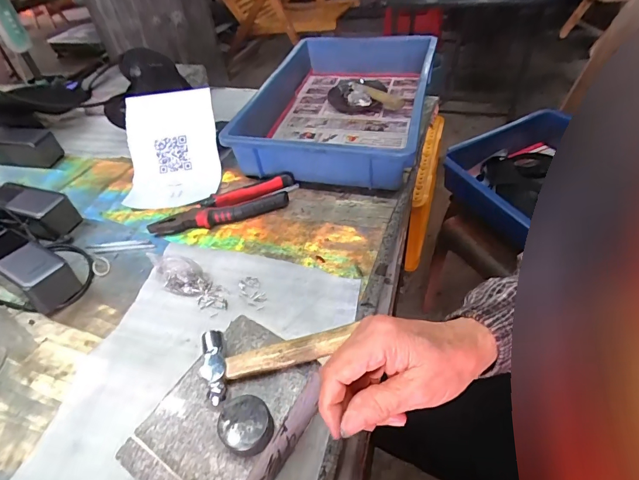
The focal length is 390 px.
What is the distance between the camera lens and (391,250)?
483mm

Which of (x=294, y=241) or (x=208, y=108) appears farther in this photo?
(x=208, y=108)

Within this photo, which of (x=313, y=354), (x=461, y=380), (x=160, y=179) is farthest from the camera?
(x=160, y=179)

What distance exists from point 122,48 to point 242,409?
1.879m

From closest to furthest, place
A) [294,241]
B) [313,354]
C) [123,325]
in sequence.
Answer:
[313,354]
[123,325]
[294,241]

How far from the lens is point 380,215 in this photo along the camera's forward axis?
1.782 ft

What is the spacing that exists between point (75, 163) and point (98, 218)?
21.7cm

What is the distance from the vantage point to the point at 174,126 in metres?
0.642

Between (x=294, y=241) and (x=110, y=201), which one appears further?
(x=110, y=201)

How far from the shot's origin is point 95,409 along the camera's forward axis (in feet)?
1.206

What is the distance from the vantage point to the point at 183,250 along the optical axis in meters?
0.523

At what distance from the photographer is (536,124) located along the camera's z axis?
0.773 meters

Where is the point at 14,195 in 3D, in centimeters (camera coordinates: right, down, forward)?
(-44.5, -6.5, 56.3)

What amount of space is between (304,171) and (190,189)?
0.192 m

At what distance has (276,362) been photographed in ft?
1.049

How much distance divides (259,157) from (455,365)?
0.434 metres

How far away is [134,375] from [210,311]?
10.2 centimetres

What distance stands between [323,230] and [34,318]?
37.3 centimetres

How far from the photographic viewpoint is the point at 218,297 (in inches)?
18.34

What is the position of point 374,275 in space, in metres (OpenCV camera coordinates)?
(0.065, 0.042, 0.458)

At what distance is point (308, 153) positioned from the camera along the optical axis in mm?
548

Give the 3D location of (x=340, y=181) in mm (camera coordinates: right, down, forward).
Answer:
(33, -89, 590)

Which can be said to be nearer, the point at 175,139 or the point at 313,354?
the point at 313,354
